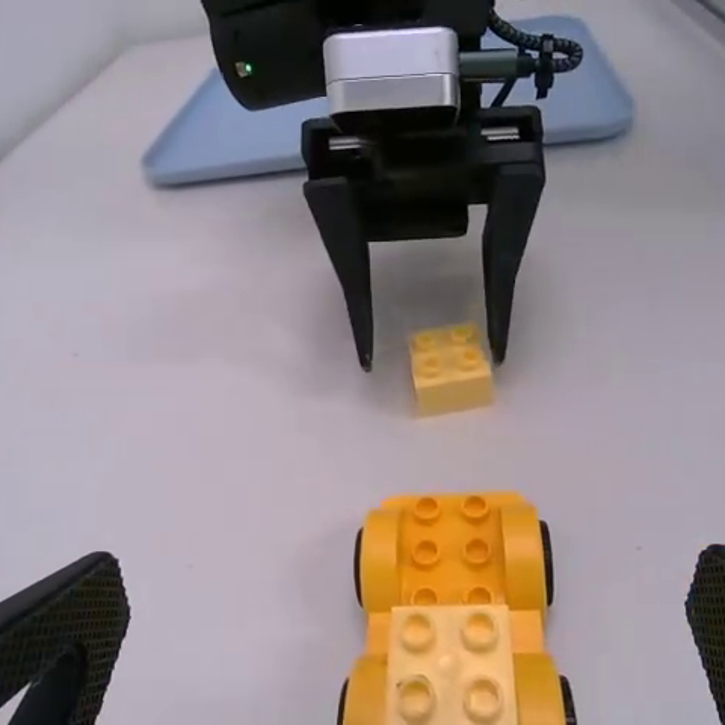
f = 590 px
- What three-part shift, in the hand's frame, reaches the pale yellow studded block at pixel column 450, row 657?
- The move is 0.011 metres right, 0.058 metres down and 0.031 metres forward.
